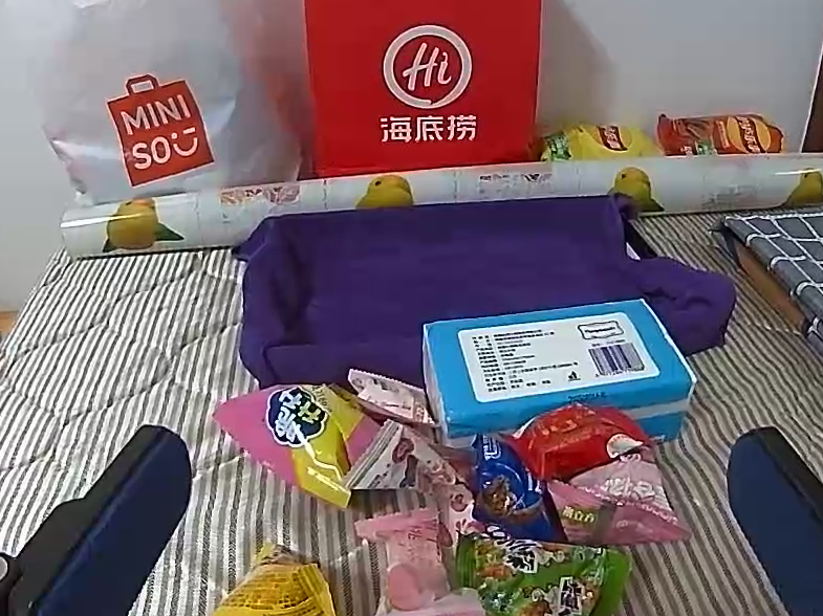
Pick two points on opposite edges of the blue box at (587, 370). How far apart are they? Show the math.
Actual size ≈ 16.4 cm
Endpoints: (425, 370), (690, 370)
Size in the image = 690 - 425 = 265 px
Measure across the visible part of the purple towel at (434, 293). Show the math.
Actual size ≈ 36.5 cm
Endpoints: (244, 307), (718, 273)
Size in the image = sqrt((718 - 244)^2 + (307 - 273)^2) = 475 px
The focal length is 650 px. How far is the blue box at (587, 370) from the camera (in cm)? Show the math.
Depth = focal length * actual size / size in the image = 650 * 16.4 / 265 = 40.2 cm
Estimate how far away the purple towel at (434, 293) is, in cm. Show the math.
Depth = focal length * actual size / size in the image = 650 * 36.5 / 475 = 49.9 cm
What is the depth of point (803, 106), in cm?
83.1
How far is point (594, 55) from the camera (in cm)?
74.5
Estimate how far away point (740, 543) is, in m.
0.33
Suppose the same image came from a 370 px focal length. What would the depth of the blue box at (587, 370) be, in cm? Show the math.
Depth = focal length * actual size / size in the image = 370 * 16.4 / 265 = 22.9 cm
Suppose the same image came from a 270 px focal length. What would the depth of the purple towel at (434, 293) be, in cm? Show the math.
Depth = focal length * actual size / size in the image = 270 * 36.5 / 475 = 20.7 cm
